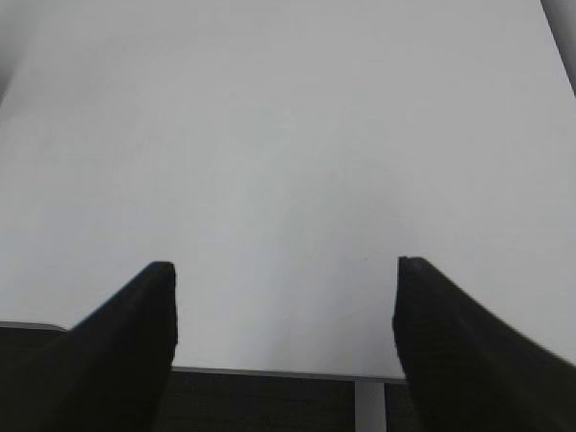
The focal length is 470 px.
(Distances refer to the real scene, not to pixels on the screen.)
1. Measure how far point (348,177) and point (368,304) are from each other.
About 11 cm.
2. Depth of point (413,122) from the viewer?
44 cm, roughly.
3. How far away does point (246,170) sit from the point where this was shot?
Maybe 41 cm.
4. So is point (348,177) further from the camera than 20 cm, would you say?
yes
